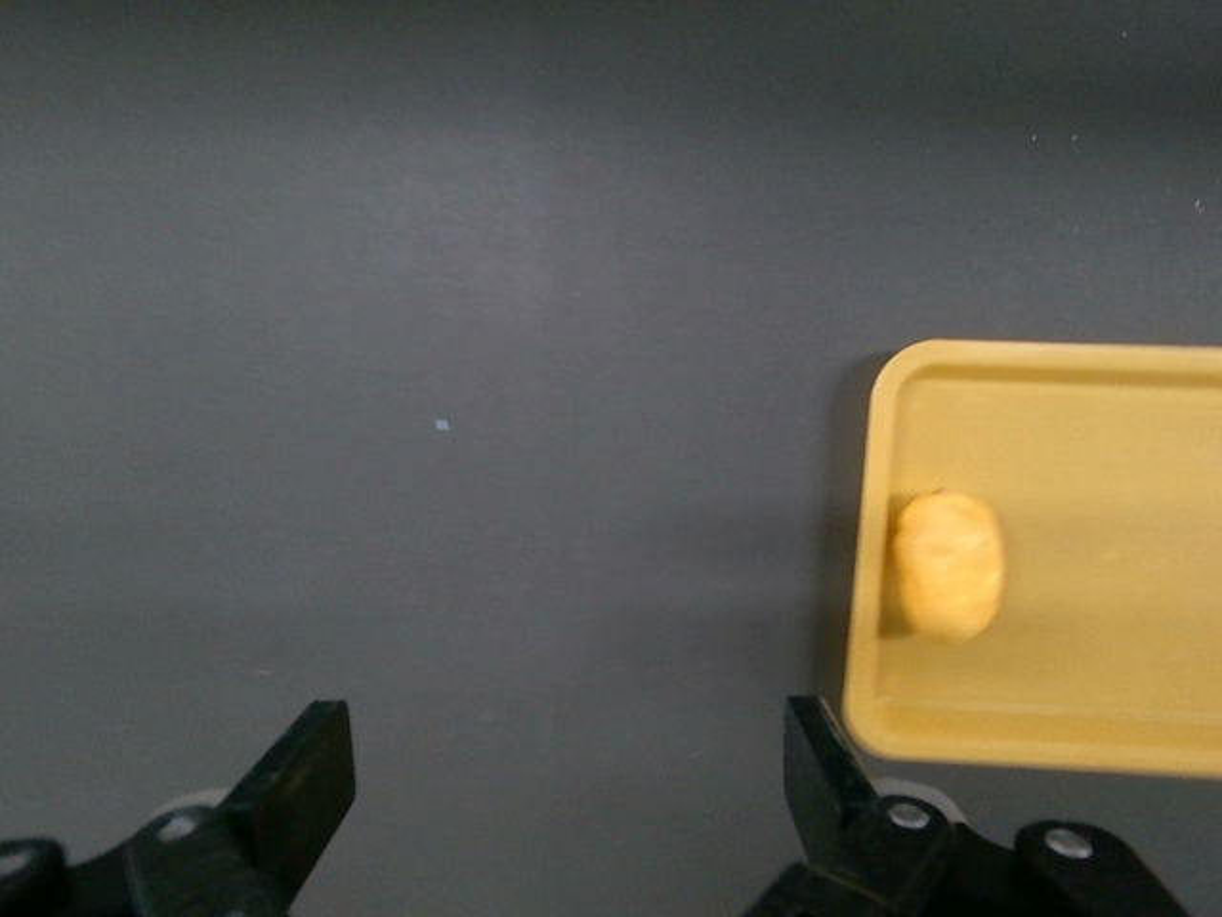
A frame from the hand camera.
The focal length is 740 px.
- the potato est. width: 0.060 m
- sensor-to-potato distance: 0.432 m
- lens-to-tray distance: 0.460 m
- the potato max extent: 0.088 m
